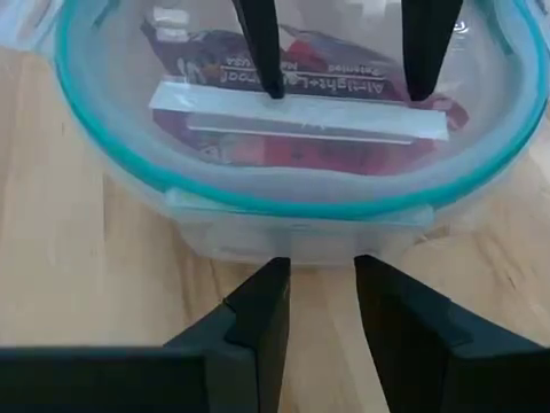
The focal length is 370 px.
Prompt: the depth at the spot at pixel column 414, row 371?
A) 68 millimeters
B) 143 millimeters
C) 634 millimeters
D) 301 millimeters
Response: A

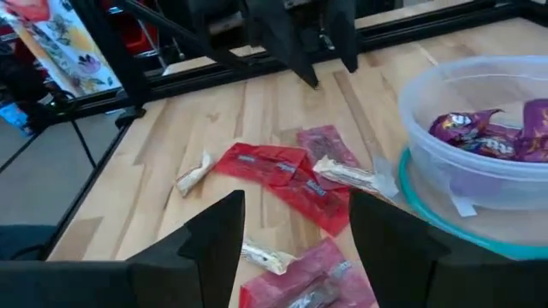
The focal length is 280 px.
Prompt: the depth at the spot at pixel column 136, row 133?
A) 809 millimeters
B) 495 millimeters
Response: B

